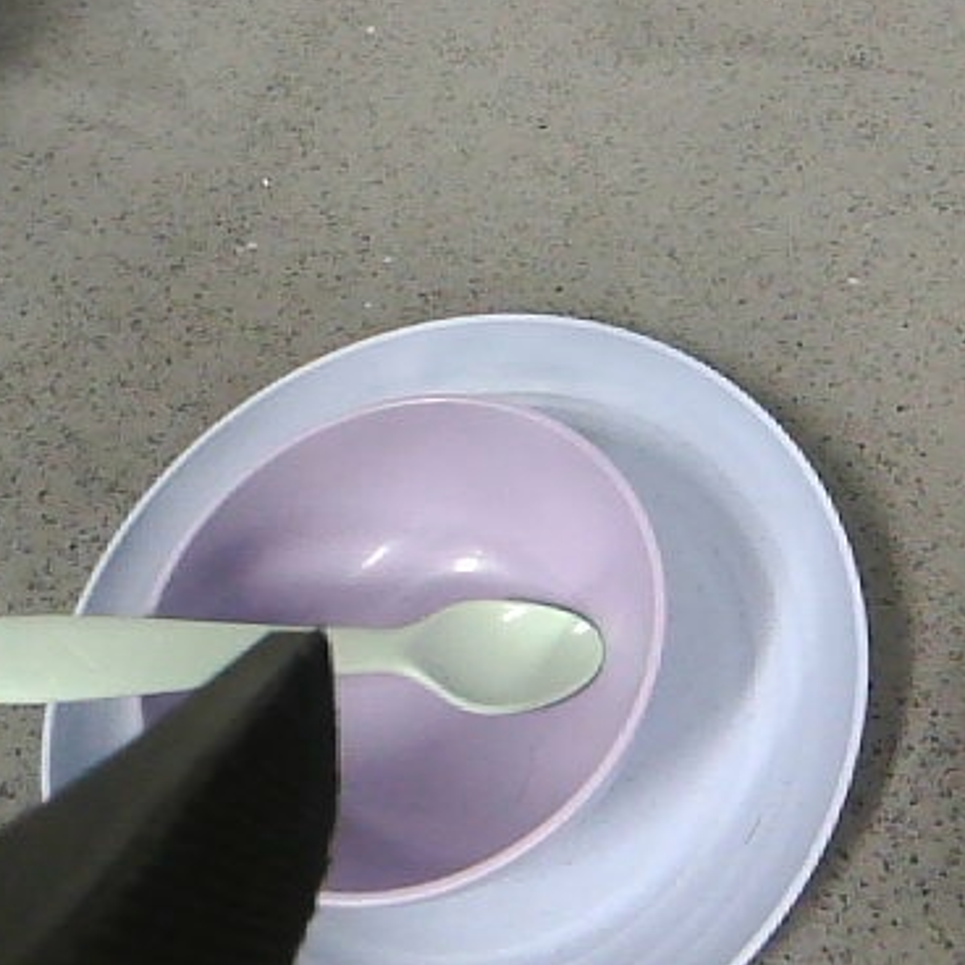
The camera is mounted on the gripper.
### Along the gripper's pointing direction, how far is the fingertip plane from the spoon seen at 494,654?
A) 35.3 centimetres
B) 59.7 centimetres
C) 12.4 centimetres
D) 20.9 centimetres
D)

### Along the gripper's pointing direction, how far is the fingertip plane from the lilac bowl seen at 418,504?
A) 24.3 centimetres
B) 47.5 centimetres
A)

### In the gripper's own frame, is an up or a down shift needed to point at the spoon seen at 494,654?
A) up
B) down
B)

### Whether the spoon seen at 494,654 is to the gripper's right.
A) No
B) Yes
A)

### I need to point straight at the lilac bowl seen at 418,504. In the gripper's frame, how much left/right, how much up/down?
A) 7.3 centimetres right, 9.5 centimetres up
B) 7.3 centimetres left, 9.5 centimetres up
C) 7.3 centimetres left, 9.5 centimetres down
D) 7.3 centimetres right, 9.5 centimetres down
C)

